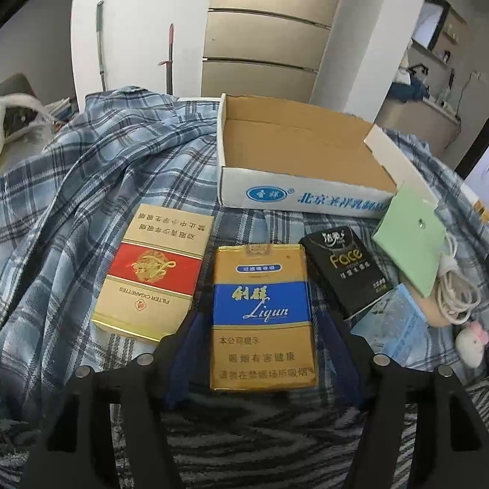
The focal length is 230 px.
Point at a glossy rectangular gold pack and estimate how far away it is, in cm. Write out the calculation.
Pixel: (262, 337)
Edge pixels: (213, 317), (310, 317)
Apparent span = 310 − 213 = 97 px
Actual span ≈ 5.0 cm
Distance from the camera = focal length × actual span / apparent span = 230 × 5.0 / 97 = 11.9 cm
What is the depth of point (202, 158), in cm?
22.1
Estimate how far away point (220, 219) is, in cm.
18.2
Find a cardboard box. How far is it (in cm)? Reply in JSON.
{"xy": [145, 298], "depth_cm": 11.2}
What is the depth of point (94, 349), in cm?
10.1
